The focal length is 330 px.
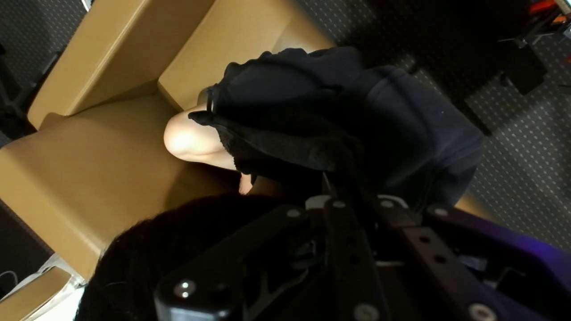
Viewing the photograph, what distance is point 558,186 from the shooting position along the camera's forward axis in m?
1.284

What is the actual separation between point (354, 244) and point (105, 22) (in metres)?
0.857

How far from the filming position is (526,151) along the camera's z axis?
1268 millimetres

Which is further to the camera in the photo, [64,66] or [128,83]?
[128,83]

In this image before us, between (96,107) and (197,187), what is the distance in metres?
0.350

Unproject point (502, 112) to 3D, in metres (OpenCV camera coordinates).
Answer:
(0.814, -0.184, 1.241)

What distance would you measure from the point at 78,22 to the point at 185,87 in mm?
872

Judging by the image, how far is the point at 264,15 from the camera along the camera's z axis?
885mm

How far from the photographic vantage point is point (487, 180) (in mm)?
1335

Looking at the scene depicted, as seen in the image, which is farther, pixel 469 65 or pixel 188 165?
pixel 469 65

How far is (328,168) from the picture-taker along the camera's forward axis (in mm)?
167

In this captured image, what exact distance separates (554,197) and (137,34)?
1.575 meters

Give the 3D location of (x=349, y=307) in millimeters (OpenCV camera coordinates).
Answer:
(13, 31, 70)

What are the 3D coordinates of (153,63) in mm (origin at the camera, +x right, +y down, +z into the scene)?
(-390, -283, 953)

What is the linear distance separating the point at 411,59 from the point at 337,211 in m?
1.293

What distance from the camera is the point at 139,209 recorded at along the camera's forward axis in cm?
82.4

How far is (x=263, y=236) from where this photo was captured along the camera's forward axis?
0.347ft

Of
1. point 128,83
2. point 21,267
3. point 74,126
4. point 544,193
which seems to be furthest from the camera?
point 21,267

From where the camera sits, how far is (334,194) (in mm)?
141

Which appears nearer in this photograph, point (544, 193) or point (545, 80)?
point (545, 80)

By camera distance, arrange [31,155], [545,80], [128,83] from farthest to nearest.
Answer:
[545,80] → [128,83] → [31,155]

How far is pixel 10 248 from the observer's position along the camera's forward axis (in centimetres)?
207.7

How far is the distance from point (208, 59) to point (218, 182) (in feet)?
1.229
